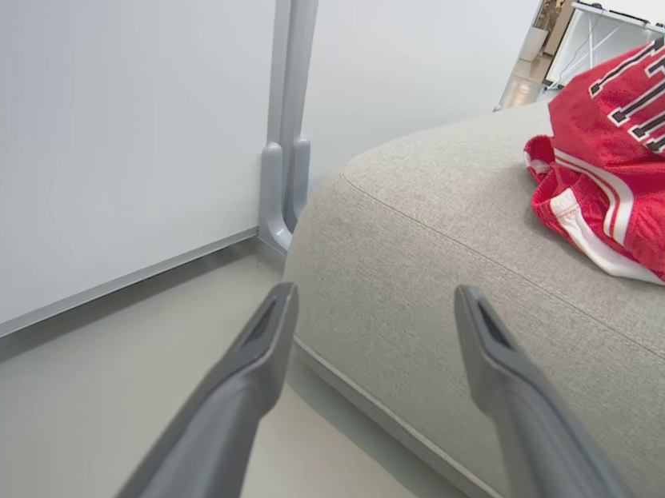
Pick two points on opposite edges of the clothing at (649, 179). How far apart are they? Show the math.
Actual span: about 18.4 cm
Edge pixels: (635, 49), (662, 284)
Span in pixels = sqrt((662 - 635)^2 + (284 - 49)^2) = 237 px
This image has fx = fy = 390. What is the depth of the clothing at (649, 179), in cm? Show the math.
Depth = focal length * actual span / span in pixels = 390 * 18.4 / 237 = 30.3 cm
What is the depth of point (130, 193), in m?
0.508
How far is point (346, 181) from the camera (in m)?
0.418
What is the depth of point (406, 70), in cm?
85.1
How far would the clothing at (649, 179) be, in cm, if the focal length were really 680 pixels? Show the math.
Depth = focal length * actual span / span in pixels = 680 * 18.4 / 237 = 52.8 cm
